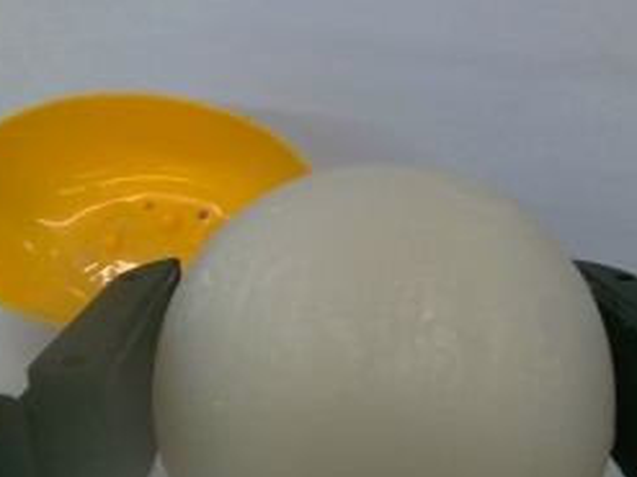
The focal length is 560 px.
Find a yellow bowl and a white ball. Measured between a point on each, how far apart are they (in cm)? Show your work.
Yellow bowl: pixel (91, 189), depth ~ 19.3 cm
White ball: pixel (385, 382), depth ~ 6.8 cm
Offset in the image plane ~ 9.5 cm
Depth offset = 19.3 - 6.8 = 12.5 cm
Distance = sqrt(offset in the image plane**2 + depth offset**2) = sqrt(9.5**2 + 12.5**2) = 15.7 cm
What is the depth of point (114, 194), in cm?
19.4
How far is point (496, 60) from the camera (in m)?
0.227
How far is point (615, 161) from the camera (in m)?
0.204
